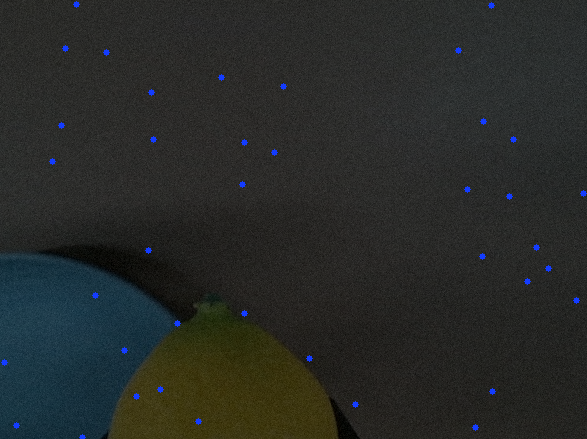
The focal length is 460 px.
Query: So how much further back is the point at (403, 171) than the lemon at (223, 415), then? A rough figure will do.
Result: about 122 mm
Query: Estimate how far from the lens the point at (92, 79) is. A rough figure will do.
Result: about 217 mm
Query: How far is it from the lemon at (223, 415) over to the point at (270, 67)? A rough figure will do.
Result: about 163 mm
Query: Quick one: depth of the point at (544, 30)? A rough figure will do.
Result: about 210 mm
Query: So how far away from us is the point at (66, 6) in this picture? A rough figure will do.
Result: about 214 mm
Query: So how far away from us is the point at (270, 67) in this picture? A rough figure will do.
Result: about 215 mm
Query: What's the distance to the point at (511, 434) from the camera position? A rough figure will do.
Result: about 231 mm
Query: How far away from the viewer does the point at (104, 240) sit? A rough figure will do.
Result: about 225 mm
